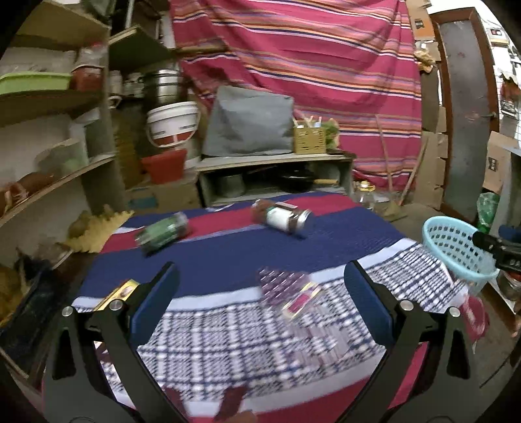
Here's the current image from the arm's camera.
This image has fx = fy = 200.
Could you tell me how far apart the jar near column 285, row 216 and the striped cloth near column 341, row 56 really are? ~126.3 cm
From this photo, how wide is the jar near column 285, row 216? ~5.8 cm
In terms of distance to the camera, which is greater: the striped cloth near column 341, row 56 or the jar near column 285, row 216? the striped cloth
